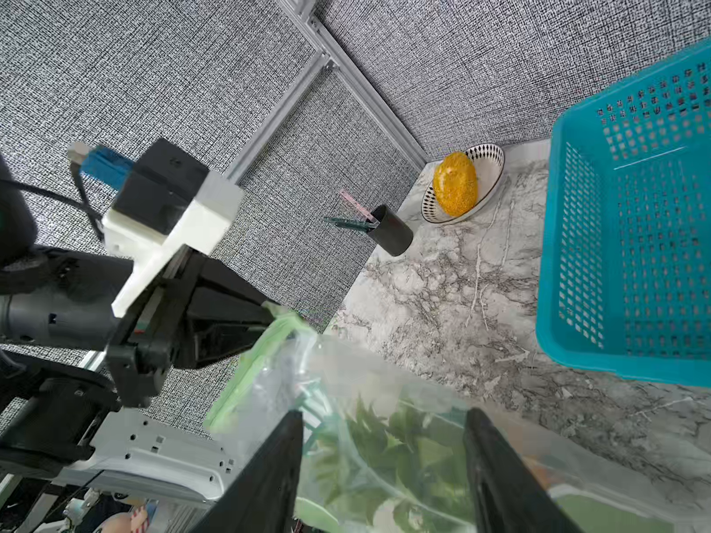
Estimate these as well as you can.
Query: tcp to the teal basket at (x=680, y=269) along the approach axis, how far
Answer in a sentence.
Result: Projected onto the approach axis, the distance from the fingertips to the teal basket at (x=680, y=269) comes to 22.2 cm.
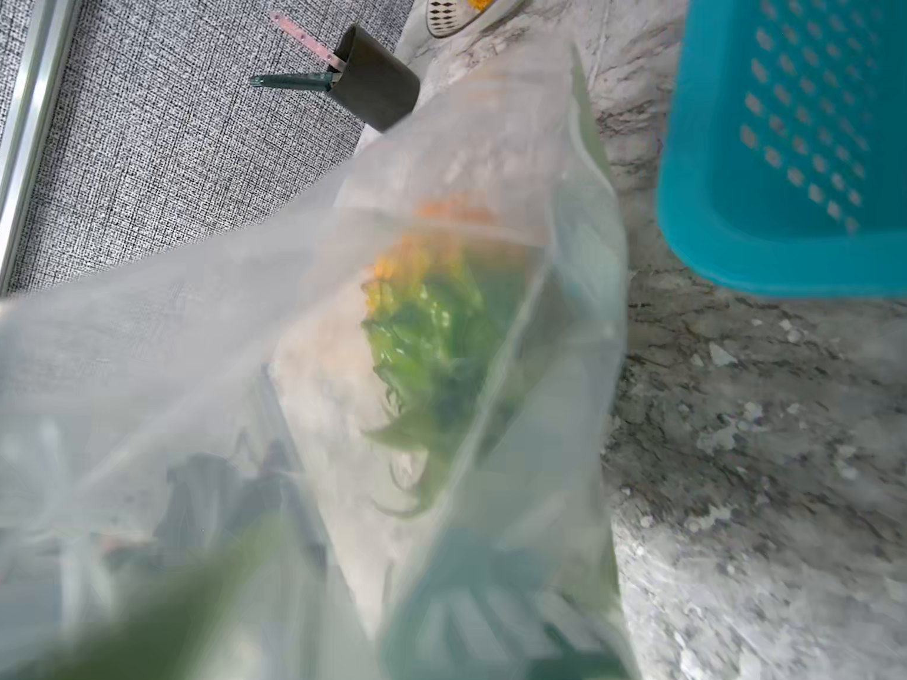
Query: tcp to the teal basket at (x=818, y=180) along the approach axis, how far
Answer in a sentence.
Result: Projected onto the approach axis, the distance from the fingertips to the teal basket at (x=818, y=180) comes to 8.2 cm.
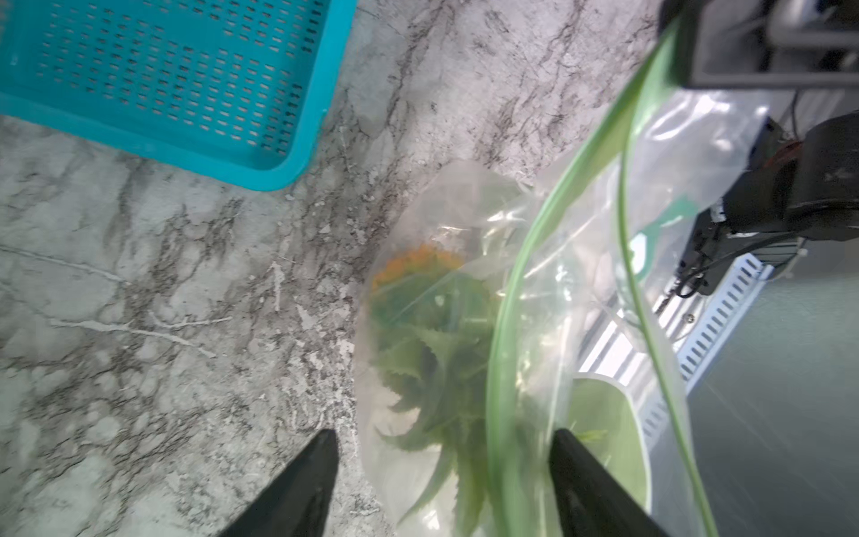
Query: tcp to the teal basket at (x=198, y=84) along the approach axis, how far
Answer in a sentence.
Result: Projected onto the approach axis, the distance from the fingertips to the teal basket at (x=198, y=84) comes to 26.9 cm.
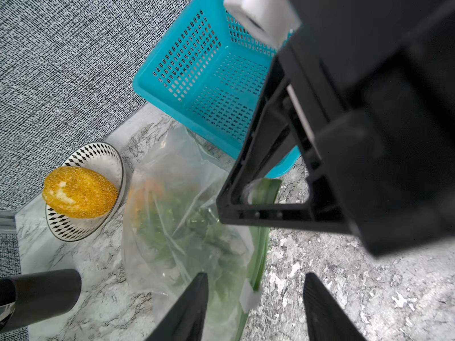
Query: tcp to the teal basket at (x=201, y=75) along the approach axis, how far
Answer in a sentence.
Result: Projected onto the approach axis, the distance from the fingertips to the teal basket at (x=201, y=75) comes to 42.1 cm.
